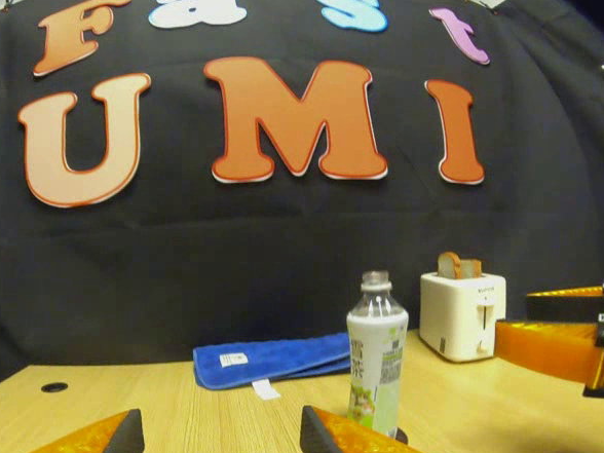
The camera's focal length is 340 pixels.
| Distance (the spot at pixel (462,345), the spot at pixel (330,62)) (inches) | 27.9 |
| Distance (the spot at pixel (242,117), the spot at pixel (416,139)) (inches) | 15.1 |
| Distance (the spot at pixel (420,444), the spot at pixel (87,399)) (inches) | 20.2 |
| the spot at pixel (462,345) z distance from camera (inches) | 20.0 |
